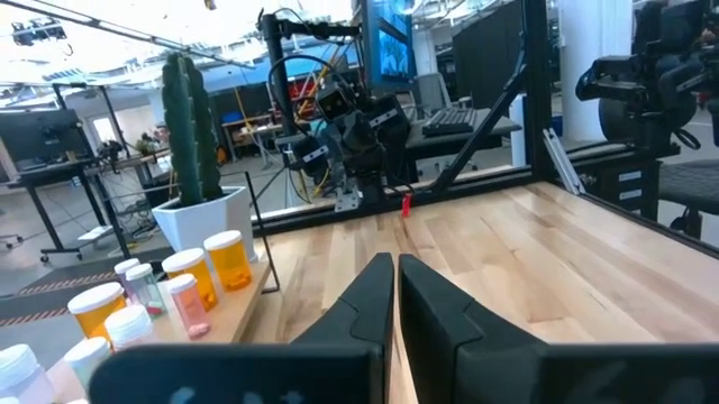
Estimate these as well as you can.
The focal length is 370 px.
Q: For the log: distance between point [360, 143] and point [609, 94]?
a) 30 inches
b) 17 inches
c) 51 inches
A: a) 30 inches
Q: If you measured straight from point [364, 205] to point [509, 209] with a ruler, what would you get?
a) 57 inches
b) 27 inches
c) 13 inches
A: c) 13 inches
Q: Can you tell if point [439, 378] is more than 1.5 inches away from the camera?
a) Yes
b) No
A: a) Yes
